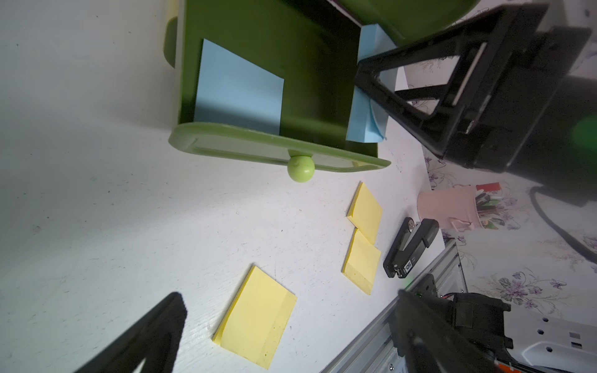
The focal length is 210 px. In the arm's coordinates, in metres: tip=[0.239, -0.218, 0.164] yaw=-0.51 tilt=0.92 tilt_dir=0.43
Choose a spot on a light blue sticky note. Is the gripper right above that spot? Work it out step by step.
Light blue sticky note: at (239, 89)
Where the gripper would land: (203, 265)
Error right in the image ≈ -0.007 m (as if seen from straight overhead; perspective puts the point's pixel right of the landing spot)
Error up in the image ≈ 0.141 m
Image right, in the arm's axes = (cos(yaw), sin(yaw)) = (cos(-0.51), sin(-0.51)) = (0.873, -0.488)
Image up, in the arm's axes = (-sin(yaw), cos(yaw)) = (0.488, 0.873)
Move = error right × image right + error up × image up = -0.007 × (0.873, -0.488) + 0.141 × (0.488, 0.873) = (0.063, 0.127) m
Goal = tip + move = (0.239, -0.218) + (0.063, 0.127) = (0.302, -0.091) m
Length of the move = √(0.063² + 0.127²) = 0.142 m
Lined up (within 0.02 m)? 0.142 ≥ 0.02, so no
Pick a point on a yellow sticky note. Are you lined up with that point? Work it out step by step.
Yellow sticky note: at (252, 328)
Where the gripper would land: (203, 265)
Error right in the image ≈ 0.056 m
Error up in the image ≈ -0.065 m
Image right, in the arm's axes = (cos(yaw), sin(yaw)) = (cos(-0.51), sin(-0.51)) = (0.873, -0.488)
Image up, in the arm's axes = (-sin(yaw), cos(yaw)) = (0.488, 0.873)
Move = error right × image right + error up × image up = 0.056 × (0.873, -0.488) + (-0.065) × (0.488, 0.873) = (0.017, -0.084) m
Goal = tip + move = (0.239, -0.218) + (0.017, -0.084) = (0.256, -0.302) m
Length of the move = √(0.017² + (-0.084)²) = 0.086 m
Lined up (within 0.02 m)? 0.086 ≥ 0.02, so no
